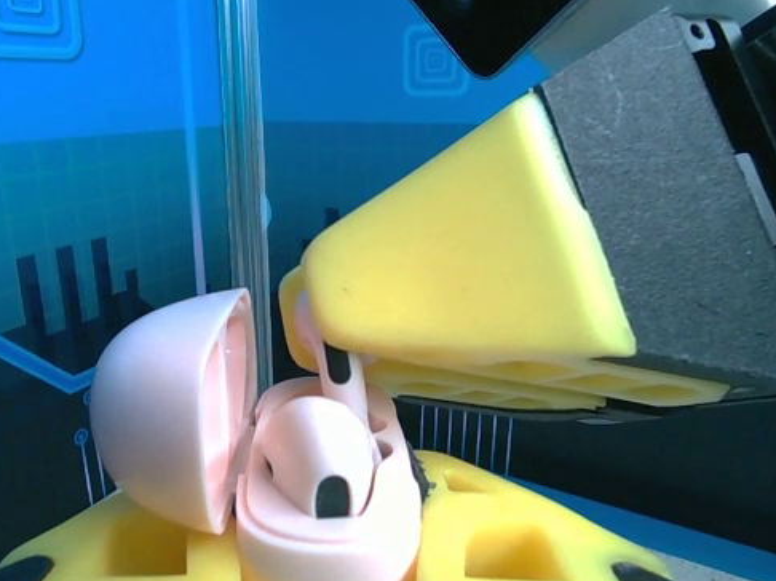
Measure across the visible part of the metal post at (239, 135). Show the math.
Real size ≈ 4.9 cm
Edge pixels: (224, 136), (262, 135)
Size in pixels = √((262 - 224)² + (136 - 135)²) = 38 px
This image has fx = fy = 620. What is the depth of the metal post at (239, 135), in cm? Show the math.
Depth = focal length × real size / size in pixels = 620 × 4.9 / 38 = 79.9 cm
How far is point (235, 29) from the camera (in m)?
0.77
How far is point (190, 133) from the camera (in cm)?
75.7
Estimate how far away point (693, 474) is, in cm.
63.8
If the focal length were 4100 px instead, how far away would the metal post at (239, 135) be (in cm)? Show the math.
Depth = focal length × real size / size in pixels = 4100 × 4.9 / 38 = 528.7 cm
